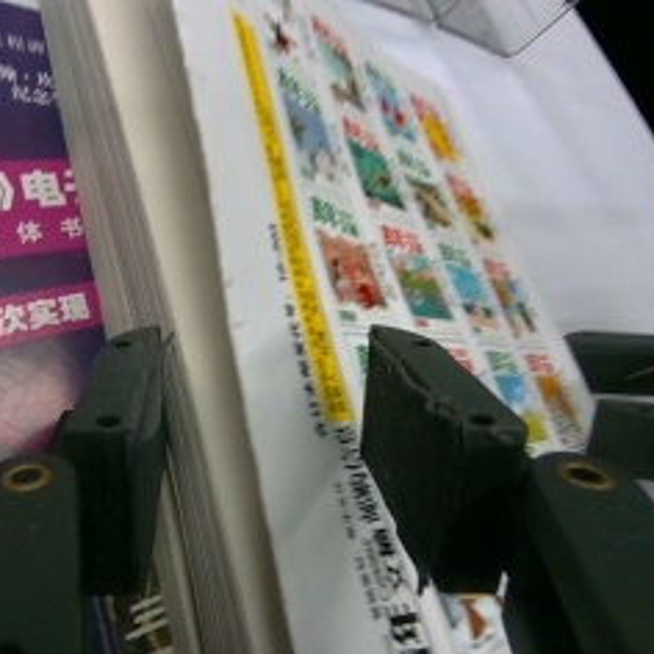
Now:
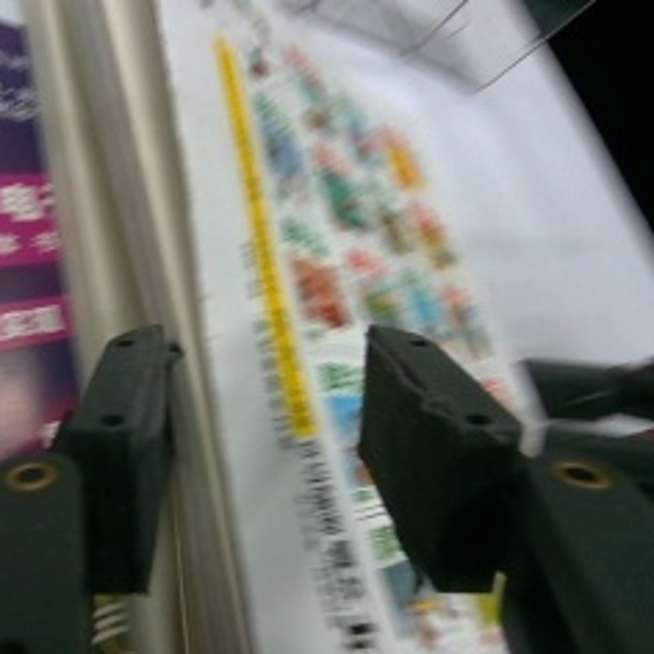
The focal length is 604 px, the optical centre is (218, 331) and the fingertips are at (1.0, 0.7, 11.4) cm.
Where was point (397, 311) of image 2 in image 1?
[434, 288]
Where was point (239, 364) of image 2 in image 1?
[268, 350]
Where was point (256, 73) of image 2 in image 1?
[278, 47]
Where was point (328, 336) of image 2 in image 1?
[361, 318]
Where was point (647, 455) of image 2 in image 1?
out of view
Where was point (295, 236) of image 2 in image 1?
[323, 216]
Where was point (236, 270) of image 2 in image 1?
[265, 252]
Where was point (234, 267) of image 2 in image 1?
[261, 249]
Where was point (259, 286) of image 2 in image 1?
[286, 269]
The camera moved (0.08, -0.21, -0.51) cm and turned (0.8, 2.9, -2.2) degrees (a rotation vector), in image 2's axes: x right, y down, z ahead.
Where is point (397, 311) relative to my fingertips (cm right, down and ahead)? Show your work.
Match in image 1: (434, 288)
Lens distortion: small
Corrected for the turn = (434, 288) rotated by (-0.8, -2.9, 2.2) degrees = (401, 305)
Parallax in y = 305 - 311 = -6 px, too small to triangulate
Depth by eye ≈ 18.8 cm
Right of the camera = (x - centre x) · depth / focal length = (397 - 218) · 18.8 / 604 = 5.6 cm
Down from the camera = (y - centre y) · depth / focal length = (311 - 331) · 18.8 / 604 = -0.6 cm
Offset = (right, down, depth) - fingertips = (5.6, -0.6, 18.8) - (1.0, 0.7, 11.4) = (4.6, -1.3, 7.4) cm
Would closing now pinch that exact spot? no
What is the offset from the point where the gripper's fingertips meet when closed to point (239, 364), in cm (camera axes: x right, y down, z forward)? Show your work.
Match in image 1: (268, 350)
Lens distortion: small
Corrected for the turn = (268, 350) rotated by (-0.8, -2.9, 2.2) degrees = (236, 360)
Parallax in y = 360 - 364 = -4 px, too small to triangulate
Depth by eye ≈ 11.8 cm
Right of the camera = (x - centre x) · depth / focal length = (239 - 218) · 11.8 / 604 = 0.4 cm
Down from the camera = (y - centre y) · depth / focal length = (364 - 331) · 11.8 / 604 = 0.6 cm
Offset = (right, down, depth) - fingertips = (0.4, 0.6, 11.8) - (1.0, 0.7, 11.4) = (-0.6, -0.1, 0.4) cm
Would closing now pinch that exact spot? yes
